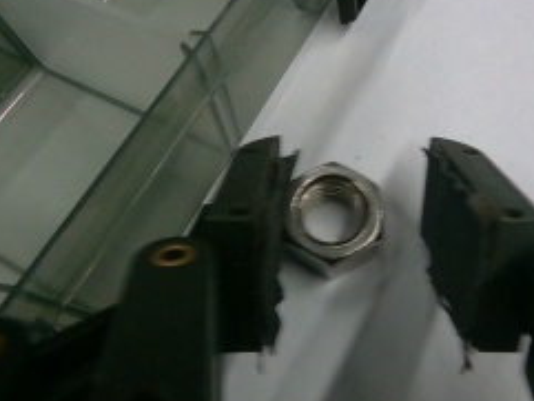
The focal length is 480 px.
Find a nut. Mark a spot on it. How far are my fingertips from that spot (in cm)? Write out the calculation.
Where the fingertips would meet: pixel (351, 194), depth ≈ 11.4 cm
Nut: pixel (331, 184), depth ≈ 10.5 cm
Ahead = object depth - fingertip depth = 10.5 - 11.4 = -0.9 cm
Right of the fingertips ≈ -0.5 cm
Down from the fingertips ≈ -0.3 cm
Straight-line distance = sqrt(ahead^2 + right^2 + down^2) = sqrt((-0.9)^2 + (-0.5)^2 + (-0.3)^2) = 1.1 cm
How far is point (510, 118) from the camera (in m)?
0.121
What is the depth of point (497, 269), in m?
0.069
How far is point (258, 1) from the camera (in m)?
0.093
